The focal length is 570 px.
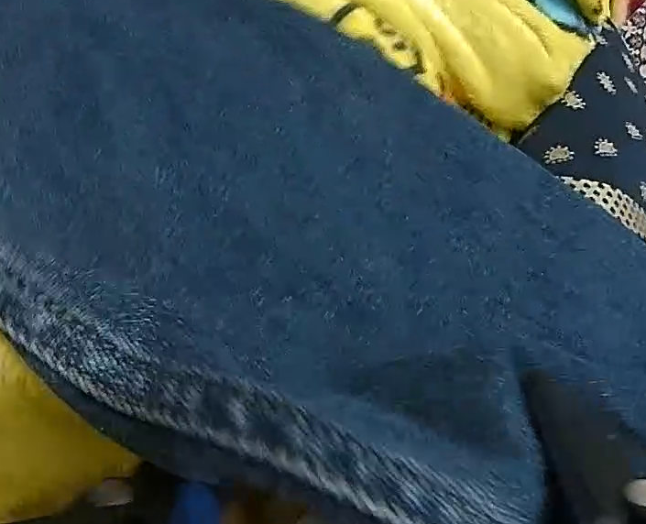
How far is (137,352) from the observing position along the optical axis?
94 mm

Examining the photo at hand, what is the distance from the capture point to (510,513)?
0.083 metres

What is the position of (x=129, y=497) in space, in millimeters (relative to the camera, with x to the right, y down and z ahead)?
(-32, 38, 82)

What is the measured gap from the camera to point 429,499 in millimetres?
82

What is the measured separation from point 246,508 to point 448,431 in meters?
0.065

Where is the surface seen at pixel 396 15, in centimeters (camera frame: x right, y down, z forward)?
(2.4, -8.5, 17.9)

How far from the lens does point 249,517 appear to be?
0.131 metres

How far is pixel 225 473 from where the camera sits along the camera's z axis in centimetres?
8.7

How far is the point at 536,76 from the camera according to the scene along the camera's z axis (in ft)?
0.647

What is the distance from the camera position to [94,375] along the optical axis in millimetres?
92

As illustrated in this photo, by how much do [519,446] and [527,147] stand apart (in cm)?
14.1

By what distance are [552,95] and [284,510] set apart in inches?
7.07

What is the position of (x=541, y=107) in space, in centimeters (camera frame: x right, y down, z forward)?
(8.7, -6.2, 20.6)

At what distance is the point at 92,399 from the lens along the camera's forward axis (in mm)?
93

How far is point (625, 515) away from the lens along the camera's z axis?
0.219 feet

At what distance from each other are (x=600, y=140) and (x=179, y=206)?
16.7 cm
